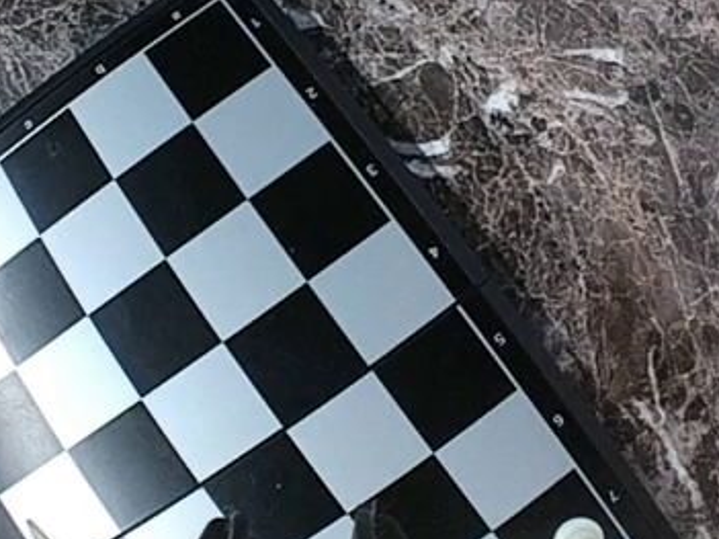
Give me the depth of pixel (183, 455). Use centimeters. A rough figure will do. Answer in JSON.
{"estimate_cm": 21}
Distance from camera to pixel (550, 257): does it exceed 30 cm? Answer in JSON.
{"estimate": false}
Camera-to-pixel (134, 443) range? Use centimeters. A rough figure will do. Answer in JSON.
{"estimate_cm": 21}
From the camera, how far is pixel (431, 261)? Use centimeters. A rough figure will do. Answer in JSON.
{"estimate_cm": 21}
